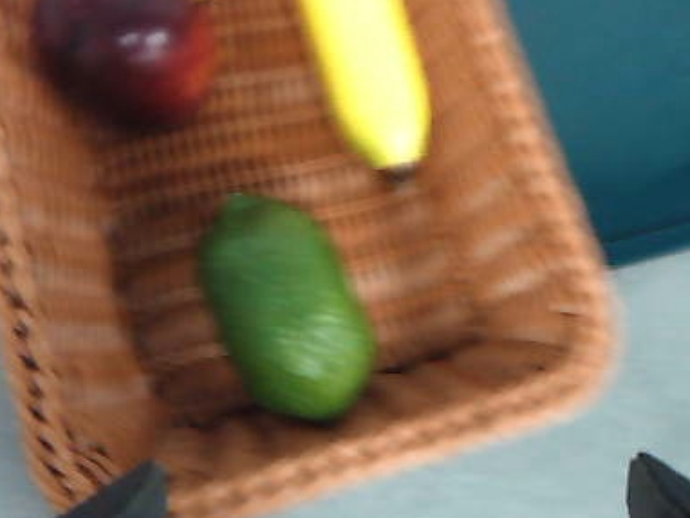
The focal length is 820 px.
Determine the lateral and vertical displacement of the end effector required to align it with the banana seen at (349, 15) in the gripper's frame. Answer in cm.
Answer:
2.0 cm to the left, 5.8 cm up
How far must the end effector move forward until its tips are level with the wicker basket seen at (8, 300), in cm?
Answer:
13.2 cm
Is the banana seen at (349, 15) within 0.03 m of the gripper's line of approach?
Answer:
no
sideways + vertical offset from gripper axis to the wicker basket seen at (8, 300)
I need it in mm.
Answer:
122 mm to the left, 23 mm down
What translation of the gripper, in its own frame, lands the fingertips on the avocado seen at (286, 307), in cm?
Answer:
3.8 cm to the left, 2.9 cm down, 14.2 cm forward
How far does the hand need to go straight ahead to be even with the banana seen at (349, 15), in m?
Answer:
0.219 m
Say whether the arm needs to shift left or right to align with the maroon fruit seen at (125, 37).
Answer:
left
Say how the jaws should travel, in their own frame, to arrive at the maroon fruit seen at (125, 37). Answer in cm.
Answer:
9.3 cm to the left, 5.2 cm up, 18.3 cm forward
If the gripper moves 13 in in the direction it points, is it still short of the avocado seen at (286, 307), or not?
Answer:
no
